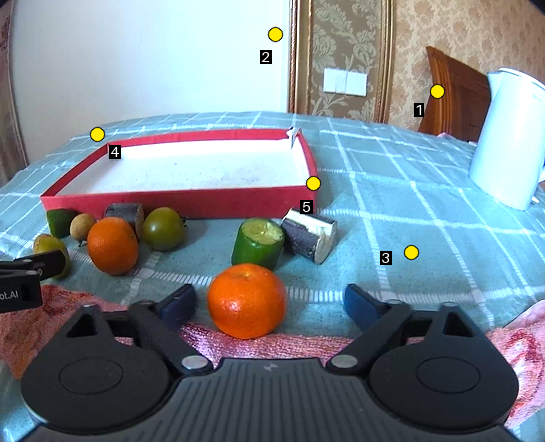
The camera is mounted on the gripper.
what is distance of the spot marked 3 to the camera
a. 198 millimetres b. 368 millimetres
a
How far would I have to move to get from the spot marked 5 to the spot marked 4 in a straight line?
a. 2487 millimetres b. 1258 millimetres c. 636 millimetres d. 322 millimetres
c
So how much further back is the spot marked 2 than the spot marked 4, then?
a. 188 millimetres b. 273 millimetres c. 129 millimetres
a
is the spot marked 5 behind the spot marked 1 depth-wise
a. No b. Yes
a
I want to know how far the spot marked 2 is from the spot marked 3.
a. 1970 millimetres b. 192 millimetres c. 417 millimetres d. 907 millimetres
d
